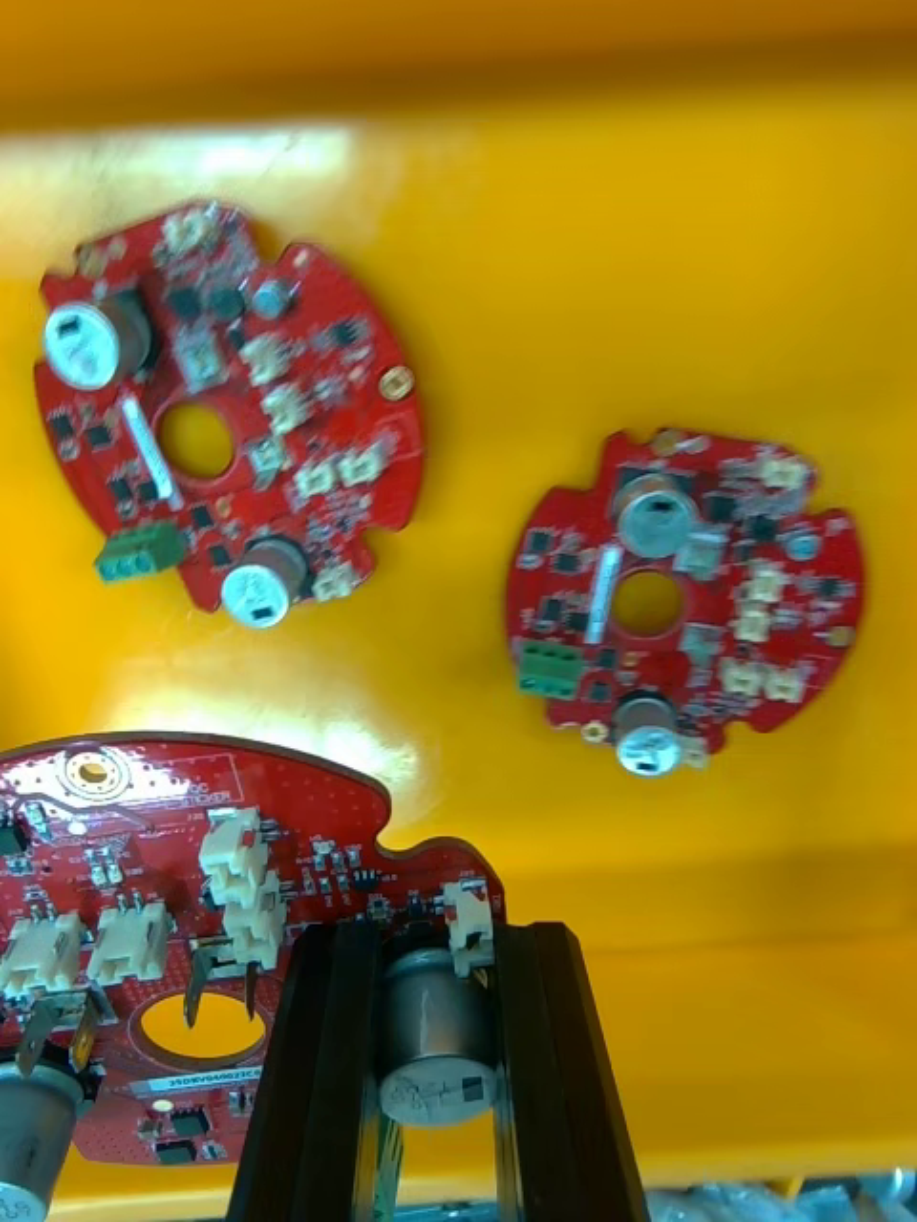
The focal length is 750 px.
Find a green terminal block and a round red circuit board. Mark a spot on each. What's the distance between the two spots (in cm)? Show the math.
Green terminal block: at (161, 545), depth ≈ 18.0 cm
Round red circuit board: at (768, 604), depth ≈ 18.9 cm
Offset in the image plane ≈ 15.1 cm
Depth offset = 18.9 - 18.0 = 0.9 cm
Total distance = sqrt(offset in the image plane^2 + depth offset^2) = sqrt(15.1^2 + 0.9^2) = 15.1 cm
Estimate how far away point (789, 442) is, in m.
0.186
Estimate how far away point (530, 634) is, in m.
0.204
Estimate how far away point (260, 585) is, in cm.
17.2
